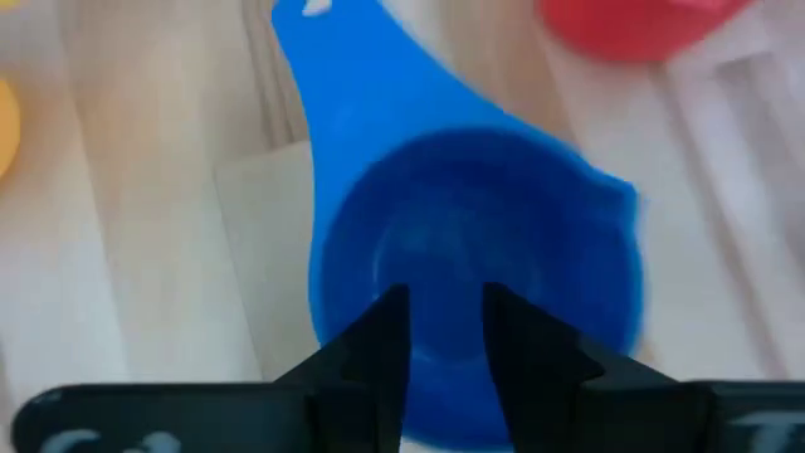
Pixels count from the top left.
If the red cup near <621, 30> is dragged toward the dark blue measuring cup near <466, 203>, which side of the red cup near <621, 30> leads, left or right?
A. left
B. right
A

Is it untrue that the red cup near <621, 30> is not left of the dark blue measuring cup near <466, 203>?
A. no
B. yes
A

